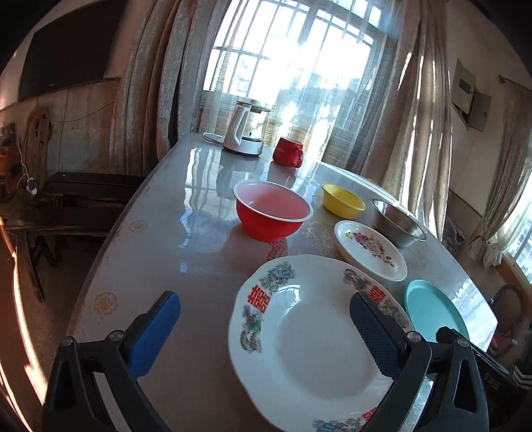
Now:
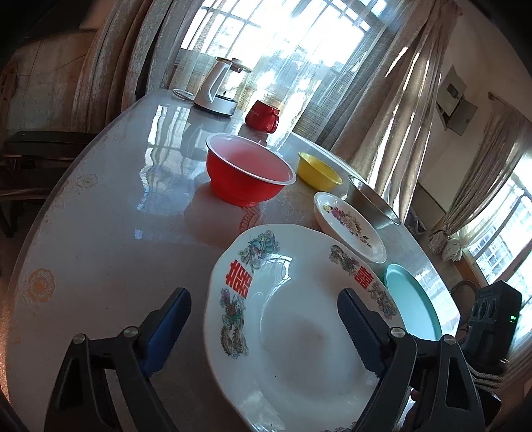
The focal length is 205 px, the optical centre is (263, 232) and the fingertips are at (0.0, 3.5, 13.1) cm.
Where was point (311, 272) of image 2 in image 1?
[326, 293]
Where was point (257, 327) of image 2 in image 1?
[273, 335]
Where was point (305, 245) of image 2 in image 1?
[318, 271]
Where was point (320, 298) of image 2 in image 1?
[335, 315]
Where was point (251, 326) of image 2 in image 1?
[268, 334]
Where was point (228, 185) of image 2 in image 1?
[256, 226]
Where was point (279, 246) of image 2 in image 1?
[295, 273]
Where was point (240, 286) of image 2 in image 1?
[259, 304]
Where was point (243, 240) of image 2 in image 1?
[263, 270]
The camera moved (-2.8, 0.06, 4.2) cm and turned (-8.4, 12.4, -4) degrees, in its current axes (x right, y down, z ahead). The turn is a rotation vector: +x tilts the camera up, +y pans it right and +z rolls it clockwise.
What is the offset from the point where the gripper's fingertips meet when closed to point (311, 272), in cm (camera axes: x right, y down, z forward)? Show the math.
In image 1: (326, 293)
Lens distortion: small
With the camera's turn undone = (326, 293) rotated by (8.4, -12.4, 4) degrees = (276, 262)
Disparity in x = 276 - 311 = -35 px
Pixels from centre = 276 - 263 = 13 px
Depth = (focal length × move right - pixels from centre × move ahead) / disparity = (205 × (-2.8) - 13 × 4.2) / (-35) = (-574 - 54.6) / (-35) = -628.6 / (-35) = 18.0 cm
Right of the camera ≈ 4.3 cm
Down from the camera ≈ 3.7 cm
From the fingertips = (right, down, depth) - fingertips = (4.3, 3.7, 18.0) - (0.0, 3.5, 13.1) = (4.3, 0.2, 4.9) cm
Between the fingers? no
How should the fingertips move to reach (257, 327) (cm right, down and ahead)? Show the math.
In image 1: (273, 335)
Lens distortion: small
With the camera's turn undone = (273, 335) rotated by (8.4, -12.4, 4) degrees = (223, 300)
Disparity in x = 223 - 257 = -34 px
Pixels from centre = 223 - 263 = -40 px
Depth = (focal length × move right - pixels from centre × move ahead) / disparity = (205 × (-2.8) - (-40) × 4.2) / (-34) = (-574 - (-168)) / (-34) = -406 / (-34) = 11.9 cm
Right of the camera ≈ -0.4 cm
Down from the camera ≈ 6.0 cm
From the fingertips = (right, down, depth) - fingertips = (-0.4, 6.0, 11.9) - (0.0, 3.5, 13.1) = (-0.4, 2.5, -1.2) cm
Between the fingers? no
